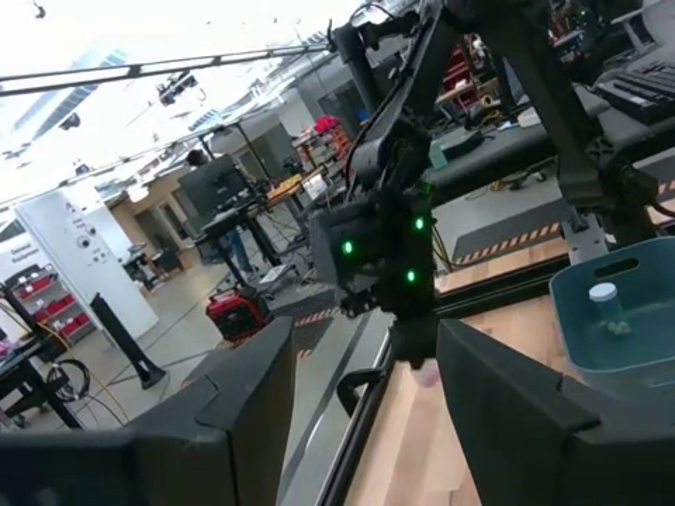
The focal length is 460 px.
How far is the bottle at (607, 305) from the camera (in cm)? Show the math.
True span ≈ 6.3 cm
Edge pixels: (600, 284), (617, 335)
Span in the image = √((617 - 600)² + (335 - 284)²) = 54 px
Depth = focal length × true span / span in the image = 460 × 6.3 / 54 = 53.7 cm
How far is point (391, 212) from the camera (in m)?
0.454
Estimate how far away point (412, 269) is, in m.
0.474
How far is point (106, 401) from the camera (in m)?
3.952
